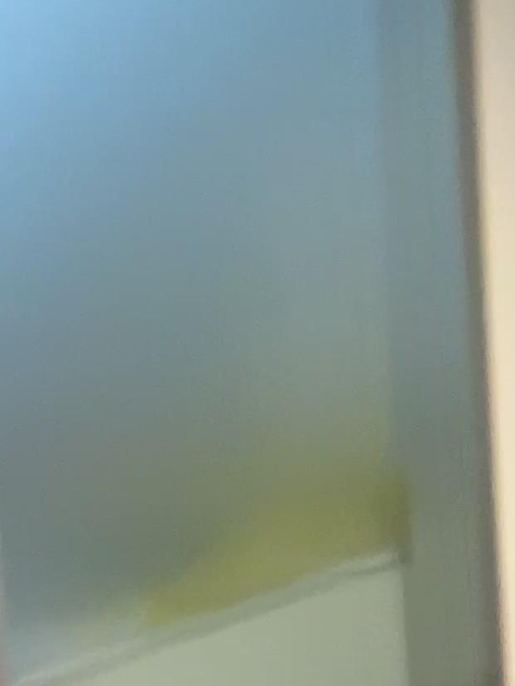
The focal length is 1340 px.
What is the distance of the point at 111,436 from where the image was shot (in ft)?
3.33

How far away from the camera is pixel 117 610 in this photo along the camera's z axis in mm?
1056

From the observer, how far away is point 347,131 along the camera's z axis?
110 cm

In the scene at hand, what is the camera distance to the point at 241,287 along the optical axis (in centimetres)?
107

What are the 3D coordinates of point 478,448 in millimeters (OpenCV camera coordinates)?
(190, 91, 1151)

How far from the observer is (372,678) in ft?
3.87

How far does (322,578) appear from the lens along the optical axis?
1159 millimetres

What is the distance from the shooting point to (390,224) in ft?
3.71

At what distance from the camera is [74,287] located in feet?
3.21

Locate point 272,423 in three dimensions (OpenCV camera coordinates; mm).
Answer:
(13, 66, 1105)

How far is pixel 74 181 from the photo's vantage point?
3.22 ft
